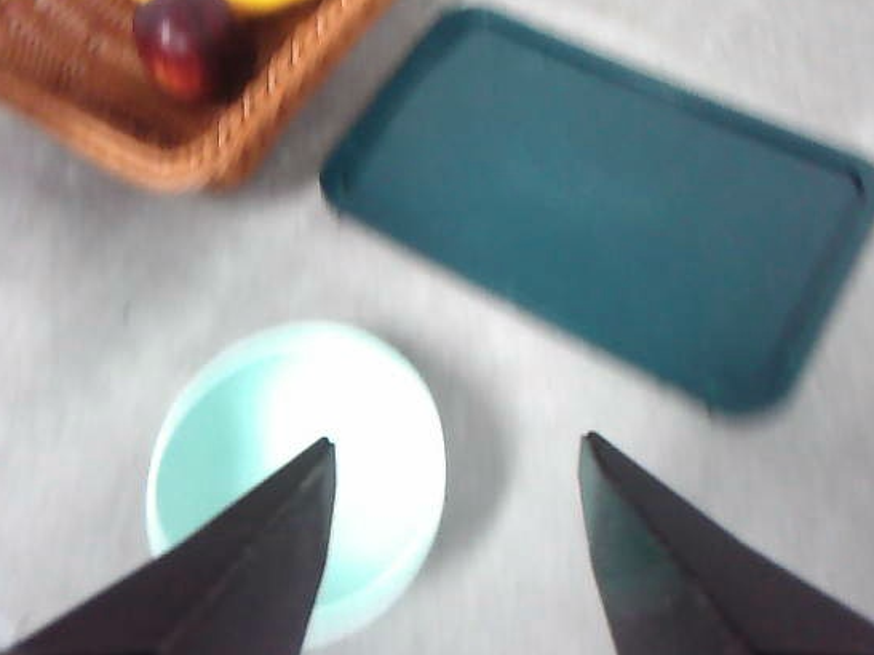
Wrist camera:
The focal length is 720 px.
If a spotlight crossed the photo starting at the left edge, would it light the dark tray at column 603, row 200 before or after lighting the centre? after
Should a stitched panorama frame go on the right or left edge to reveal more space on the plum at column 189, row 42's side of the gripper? left
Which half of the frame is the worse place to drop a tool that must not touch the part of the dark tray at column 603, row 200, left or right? right
